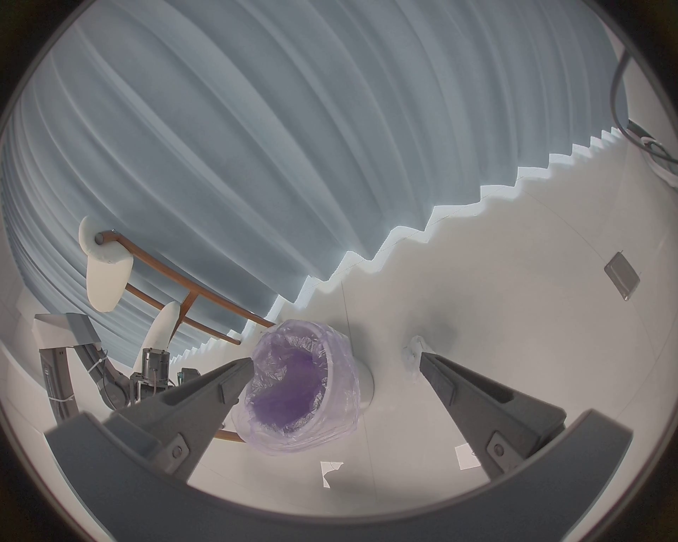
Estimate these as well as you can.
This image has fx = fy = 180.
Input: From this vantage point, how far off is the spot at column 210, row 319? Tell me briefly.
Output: I'd say 75.0 cm.
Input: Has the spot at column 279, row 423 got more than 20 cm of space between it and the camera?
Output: yep
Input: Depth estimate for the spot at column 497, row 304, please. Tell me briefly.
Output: Close to 36.6 cm.
